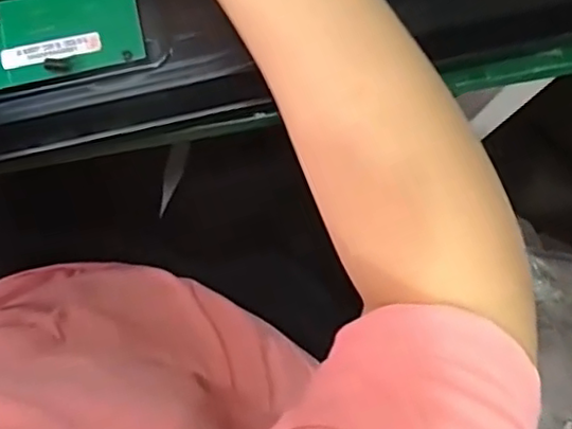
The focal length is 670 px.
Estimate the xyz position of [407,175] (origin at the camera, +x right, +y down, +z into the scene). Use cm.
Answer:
(4.6, -1.6, 25.2)

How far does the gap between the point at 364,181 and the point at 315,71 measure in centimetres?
4.7

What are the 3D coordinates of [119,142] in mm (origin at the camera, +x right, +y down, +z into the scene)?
(-87, -39, 353)

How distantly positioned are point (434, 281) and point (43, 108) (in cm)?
21.4

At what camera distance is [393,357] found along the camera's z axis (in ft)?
0.803

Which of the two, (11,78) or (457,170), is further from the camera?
(11,78)

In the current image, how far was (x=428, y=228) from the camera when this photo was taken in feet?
0.849

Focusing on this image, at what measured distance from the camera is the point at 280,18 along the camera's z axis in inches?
9.51

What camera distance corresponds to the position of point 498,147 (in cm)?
108.3

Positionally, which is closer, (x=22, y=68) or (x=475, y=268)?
(x=475, y=268)

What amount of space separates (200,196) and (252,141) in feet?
0.242

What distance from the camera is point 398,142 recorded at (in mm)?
247

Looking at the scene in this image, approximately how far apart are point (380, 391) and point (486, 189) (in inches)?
3.27

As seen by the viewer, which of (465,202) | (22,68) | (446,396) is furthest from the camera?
(22,68)

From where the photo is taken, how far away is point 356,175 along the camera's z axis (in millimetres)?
257

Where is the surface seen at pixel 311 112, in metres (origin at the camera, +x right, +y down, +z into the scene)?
(0.010, -0.039, 0.249)

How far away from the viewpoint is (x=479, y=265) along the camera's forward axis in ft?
0.843

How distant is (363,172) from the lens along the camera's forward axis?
25.5 centimetres

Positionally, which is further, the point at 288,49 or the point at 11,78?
the point at 11,78

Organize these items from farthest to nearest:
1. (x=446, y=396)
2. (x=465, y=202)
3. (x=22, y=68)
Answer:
(x=22, y=68), (x=465, y=202), (x=446, y=396)

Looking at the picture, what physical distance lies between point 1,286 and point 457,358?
0.366 meters

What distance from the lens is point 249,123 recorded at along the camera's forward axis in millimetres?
351

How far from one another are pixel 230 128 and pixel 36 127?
9.9 centimetres
